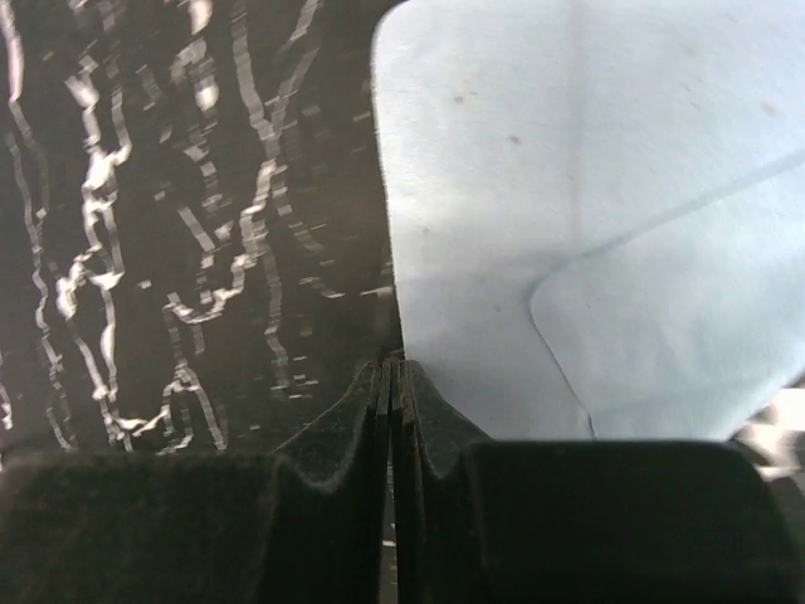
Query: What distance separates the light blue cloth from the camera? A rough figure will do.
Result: ~4 inches.
